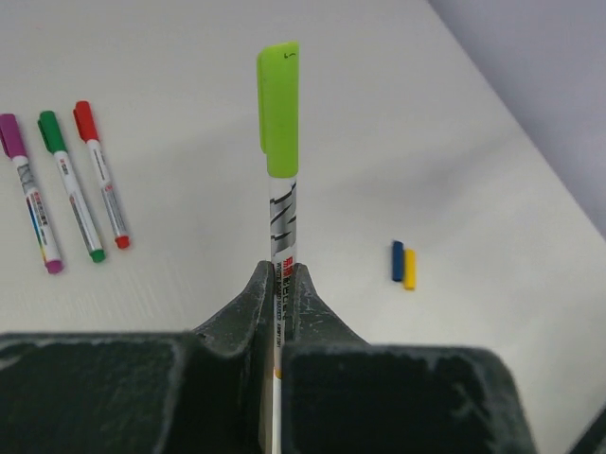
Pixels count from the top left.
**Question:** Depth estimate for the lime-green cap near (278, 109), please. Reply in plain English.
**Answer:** The camera is separated from the lime-green cap near (278, 109) by 11.5 centimeters.

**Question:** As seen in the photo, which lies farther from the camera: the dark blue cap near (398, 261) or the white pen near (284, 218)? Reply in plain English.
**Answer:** As for the dark blue cap near (398, 261) and the white pen near (284, 218), the farther away is the dark blue cap.

